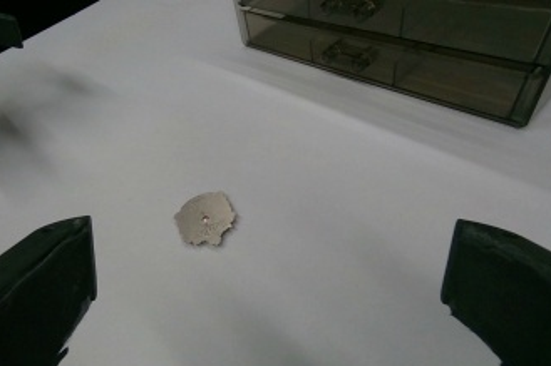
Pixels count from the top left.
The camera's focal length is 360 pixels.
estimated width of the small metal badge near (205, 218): 3.3 cm.
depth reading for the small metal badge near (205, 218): 22.0 cm.
